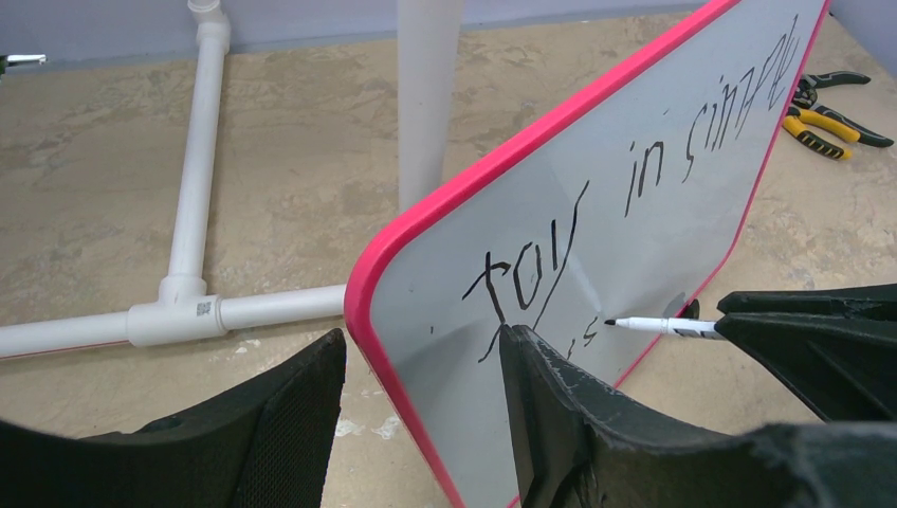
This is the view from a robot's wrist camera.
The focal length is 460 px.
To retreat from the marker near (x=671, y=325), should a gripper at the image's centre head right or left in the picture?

left

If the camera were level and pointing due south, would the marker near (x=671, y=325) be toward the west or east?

west

